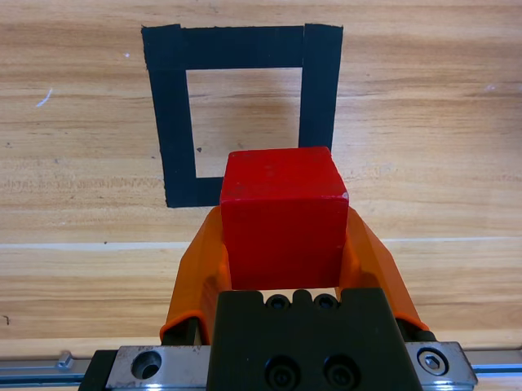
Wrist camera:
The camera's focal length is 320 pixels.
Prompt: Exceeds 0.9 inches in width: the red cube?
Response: yep

